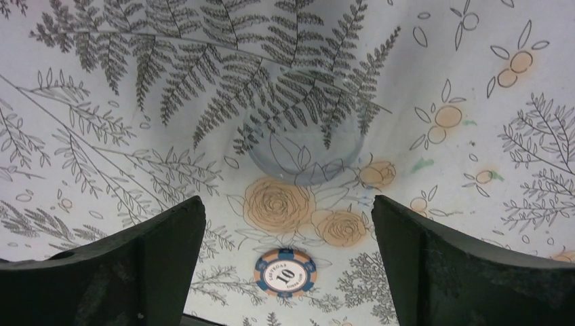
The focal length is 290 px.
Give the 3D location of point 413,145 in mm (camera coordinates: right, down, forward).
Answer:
(62, -11, 148)

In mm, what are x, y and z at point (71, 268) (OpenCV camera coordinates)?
(-46, 22, 61)

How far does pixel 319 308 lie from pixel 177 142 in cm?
14.7

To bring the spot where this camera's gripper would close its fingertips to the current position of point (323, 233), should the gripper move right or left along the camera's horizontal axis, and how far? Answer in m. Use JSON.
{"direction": "right", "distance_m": 0.020}

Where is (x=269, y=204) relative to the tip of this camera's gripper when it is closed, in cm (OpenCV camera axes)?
(-1.1, 0.3, 1.6)

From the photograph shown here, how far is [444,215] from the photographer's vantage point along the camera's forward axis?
0.551ft

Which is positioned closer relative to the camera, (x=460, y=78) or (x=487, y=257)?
(x=487, y=257)

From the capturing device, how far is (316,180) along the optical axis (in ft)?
0.50

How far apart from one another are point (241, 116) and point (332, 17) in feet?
0.20

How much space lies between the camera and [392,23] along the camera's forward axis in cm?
12.3

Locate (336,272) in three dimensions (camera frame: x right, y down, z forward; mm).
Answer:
(30, 69, 189)

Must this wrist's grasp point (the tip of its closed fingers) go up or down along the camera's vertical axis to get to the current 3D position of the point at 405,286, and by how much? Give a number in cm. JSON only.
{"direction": "down", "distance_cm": 2.6}

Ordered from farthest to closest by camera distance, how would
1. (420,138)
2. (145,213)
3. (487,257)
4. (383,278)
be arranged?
(383,278) > (145,213) > (420,138) > (487,257)

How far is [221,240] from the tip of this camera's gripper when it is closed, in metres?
0.06

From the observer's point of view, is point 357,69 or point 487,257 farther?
point 357,69

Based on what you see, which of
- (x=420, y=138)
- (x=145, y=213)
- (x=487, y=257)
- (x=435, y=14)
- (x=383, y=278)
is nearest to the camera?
(x=487, y=257)

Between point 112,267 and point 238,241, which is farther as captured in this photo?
point 238,241

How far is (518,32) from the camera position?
12.4 cm

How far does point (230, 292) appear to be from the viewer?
19.8 centimetres

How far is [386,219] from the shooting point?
0.13 m

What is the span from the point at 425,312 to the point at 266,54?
116 mm

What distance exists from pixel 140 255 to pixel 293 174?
0.08 meters

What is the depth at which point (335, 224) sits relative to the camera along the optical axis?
17.2 centimetres

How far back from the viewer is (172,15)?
12.3 centimetres

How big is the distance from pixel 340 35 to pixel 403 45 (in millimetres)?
28

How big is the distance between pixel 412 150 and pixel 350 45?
6.2 cm

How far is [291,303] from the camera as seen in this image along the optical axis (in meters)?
0.20
